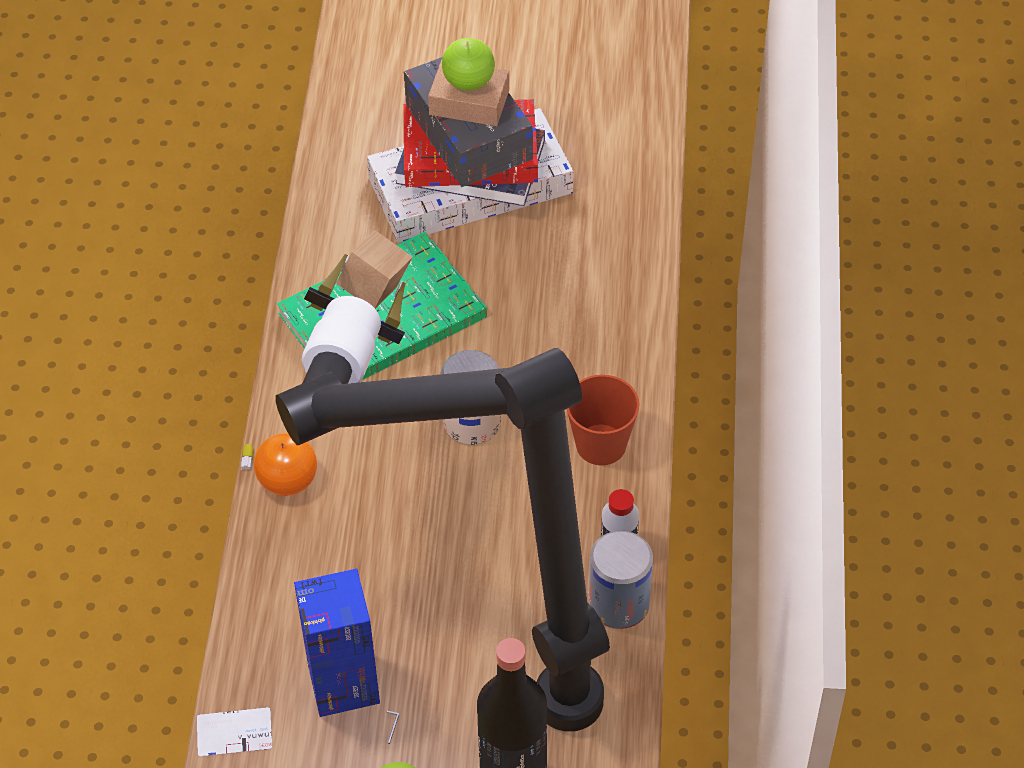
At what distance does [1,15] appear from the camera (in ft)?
14.872

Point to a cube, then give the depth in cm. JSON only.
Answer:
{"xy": [374, 269], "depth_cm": 259.7}

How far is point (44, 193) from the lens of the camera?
4242mm

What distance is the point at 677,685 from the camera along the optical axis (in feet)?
11.790

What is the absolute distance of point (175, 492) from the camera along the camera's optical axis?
3.828 m

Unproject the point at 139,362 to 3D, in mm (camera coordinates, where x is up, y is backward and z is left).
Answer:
(39, -3997, 668)

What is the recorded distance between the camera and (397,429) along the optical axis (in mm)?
2859

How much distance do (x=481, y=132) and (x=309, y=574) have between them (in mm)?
636

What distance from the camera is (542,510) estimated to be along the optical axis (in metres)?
2.326

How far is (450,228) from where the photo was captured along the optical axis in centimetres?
306.2

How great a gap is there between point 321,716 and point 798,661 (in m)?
0.632

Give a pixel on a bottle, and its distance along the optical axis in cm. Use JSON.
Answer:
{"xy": [512, 714], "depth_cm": 237.4}

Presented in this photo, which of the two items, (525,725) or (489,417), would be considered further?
(489,417)

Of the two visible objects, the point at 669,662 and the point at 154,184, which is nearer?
the point at 669,662

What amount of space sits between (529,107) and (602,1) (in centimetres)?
34.9

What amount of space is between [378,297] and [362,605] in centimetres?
37.3

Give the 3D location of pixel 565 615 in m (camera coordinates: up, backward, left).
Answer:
(-0.253, -2.439, -0.058)

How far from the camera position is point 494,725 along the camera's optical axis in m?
2.388
